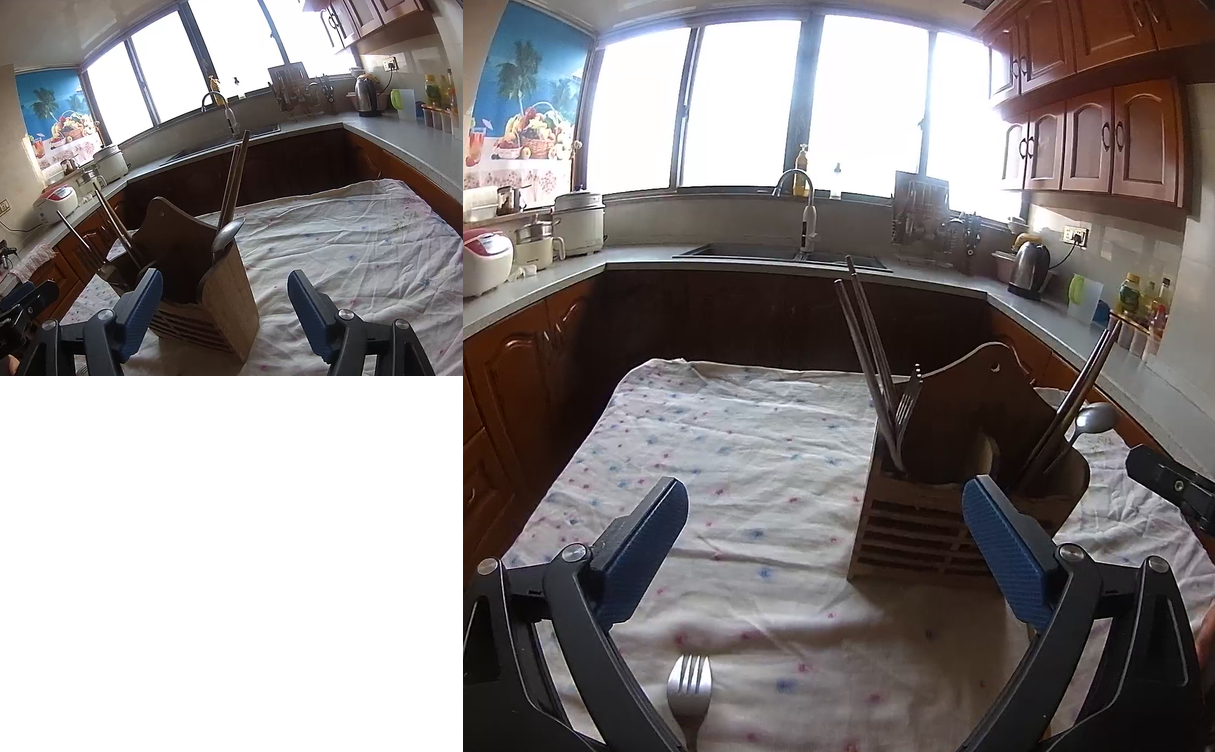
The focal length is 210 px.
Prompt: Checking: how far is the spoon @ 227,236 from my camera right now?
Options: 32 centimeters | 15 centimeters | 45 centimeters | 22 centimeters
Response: 15 centimeters

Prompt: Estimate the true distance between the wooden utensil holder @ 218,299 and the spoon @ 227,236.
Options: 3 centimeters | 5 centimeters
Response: 5 centimeters

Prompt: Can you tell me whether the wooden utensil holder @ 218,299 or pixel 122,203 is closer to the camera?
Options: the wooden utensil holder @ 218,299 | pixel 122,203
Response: the wooden utensil holder @ 218,299

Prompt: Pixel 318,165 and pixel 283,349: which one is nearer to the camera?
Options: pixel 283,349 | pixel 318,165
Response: pixel 283,349

